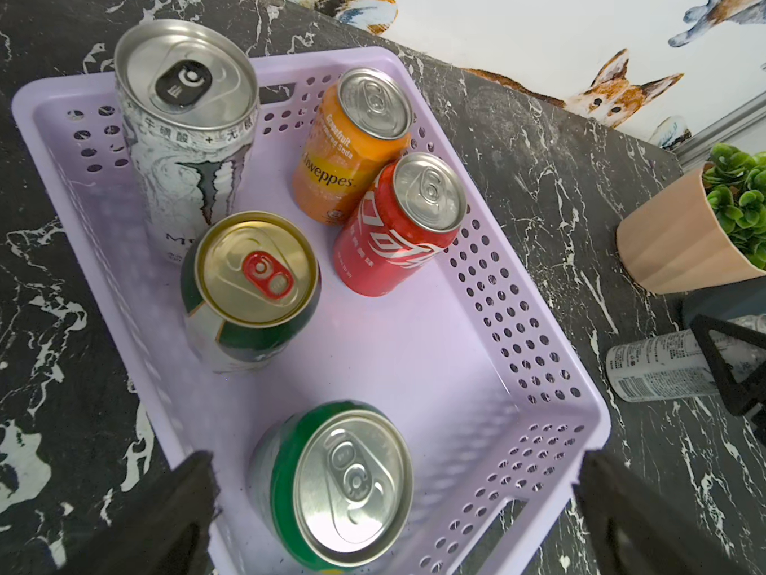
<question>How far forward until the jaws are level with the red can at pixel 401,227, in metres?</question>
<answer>It's 0.154m.</answer>
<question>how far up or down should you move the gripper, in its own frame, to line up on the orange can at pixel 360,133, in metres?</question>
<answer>It's 0.045m up.</answer>
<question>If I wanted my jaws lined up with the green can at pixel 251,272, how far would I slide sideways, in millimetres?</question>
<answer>From here, 70mm left.</answer>
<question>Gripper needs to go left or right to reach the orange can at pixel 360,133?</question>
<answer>Left, that's it.</answer>
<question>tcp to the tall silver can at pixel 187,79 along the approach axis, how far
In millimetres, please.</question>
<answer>Roughly 114mm ahead of the tips.</answer>
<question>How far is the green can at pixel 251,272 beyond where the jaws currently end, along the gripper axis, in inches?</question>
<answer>Estimated 3.6in.</answer>
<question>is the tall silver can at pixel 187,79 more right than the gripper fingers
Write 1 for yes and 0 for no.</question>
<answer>0</answer>
